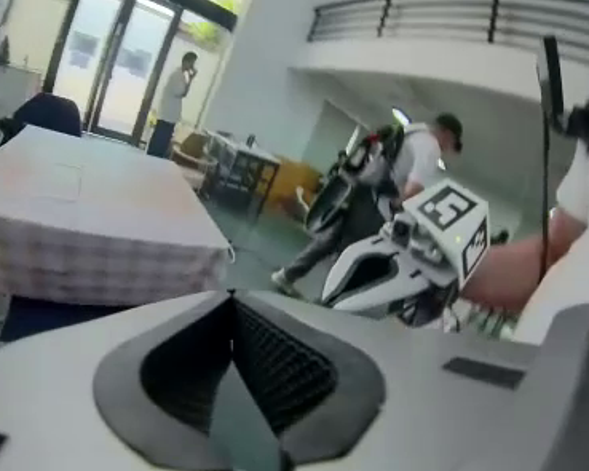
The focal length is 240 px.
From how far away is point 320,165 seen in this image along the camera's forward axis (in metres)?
5.34

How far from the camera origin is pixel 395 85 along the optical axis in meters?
3.15

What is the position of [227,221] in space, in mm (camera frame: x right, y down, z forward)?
(-754, -148, 2687)

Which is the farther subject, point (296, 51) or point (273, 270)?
point (296, 51)

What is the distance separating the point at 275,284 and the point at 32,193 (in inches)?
71.33

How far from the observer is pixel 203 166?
3.00 m

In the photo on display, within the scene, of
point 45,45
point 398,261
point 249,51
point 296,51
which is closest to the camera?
point 398,261

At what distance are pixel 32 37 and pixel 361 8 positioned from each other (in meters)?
5.16

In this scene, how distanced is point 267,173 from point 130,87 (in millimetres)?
2592

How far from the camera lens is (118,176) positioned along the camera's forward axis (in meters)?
0.65

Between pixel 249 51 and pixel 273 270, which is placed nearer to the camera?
pixel 273 270

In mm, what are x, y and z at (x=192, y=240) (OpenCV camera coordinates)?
(-262, 20, 597)

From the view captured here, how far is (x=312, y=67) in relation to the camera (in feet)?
11.61

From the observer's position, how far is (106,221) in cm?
45.3

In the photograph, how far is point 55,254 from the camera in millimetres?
367

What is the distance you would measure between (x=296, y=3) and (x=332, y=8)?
687 millimetres

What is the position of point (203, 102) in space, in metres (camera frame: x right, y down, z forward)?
(-1.481, -2.223, 3.436)

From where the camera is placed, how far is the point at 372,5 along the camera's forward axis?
2.75m

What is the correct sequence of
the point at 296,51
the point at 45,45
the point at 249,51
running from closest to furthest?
the point at 45,45, the point at 249,51, the point at 296,51

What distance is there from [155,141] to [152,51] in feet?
5.75

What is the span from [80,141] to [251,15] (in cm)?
386.8

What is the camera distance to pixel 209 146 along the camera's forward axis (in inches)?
120.76

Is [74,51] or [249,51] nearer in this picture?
[74,51]
